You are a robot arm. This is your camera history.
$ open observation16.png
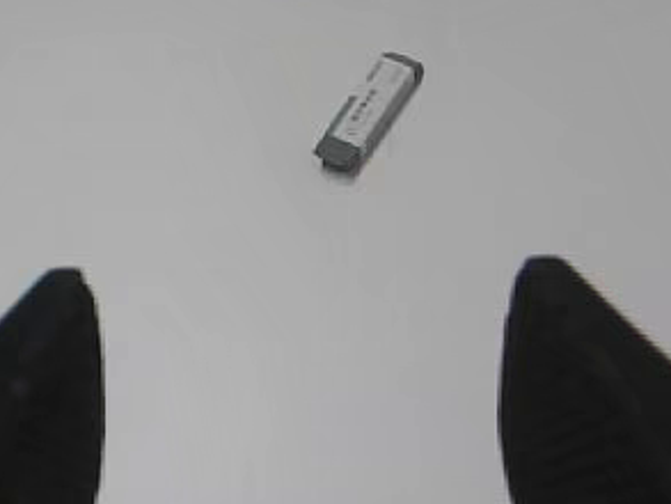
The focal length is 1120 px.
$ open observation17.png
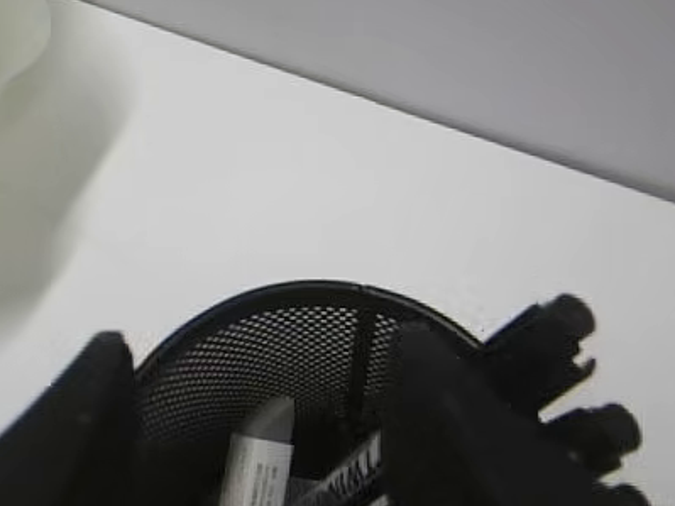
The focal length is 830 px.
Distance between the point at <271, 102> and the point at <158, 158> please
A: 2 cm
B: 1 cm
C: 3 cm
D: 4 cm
D

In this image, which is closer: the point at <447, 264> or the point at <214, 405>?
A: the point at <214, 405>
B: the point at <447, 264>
A

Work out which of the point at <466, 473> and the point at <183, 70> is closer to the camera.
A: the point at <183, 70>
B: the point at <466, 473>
B

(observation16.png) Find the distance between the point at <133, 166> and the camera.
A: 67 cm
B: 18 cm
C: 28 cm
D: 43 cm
D

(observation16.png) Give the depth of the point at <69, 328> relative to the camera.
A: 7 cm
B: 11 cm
B

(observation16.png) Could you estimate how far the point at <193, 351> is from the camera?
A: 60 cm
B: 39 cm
B

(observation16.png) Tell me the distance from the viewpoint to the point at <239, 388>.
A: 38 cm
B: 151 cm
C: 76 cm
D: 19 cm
A

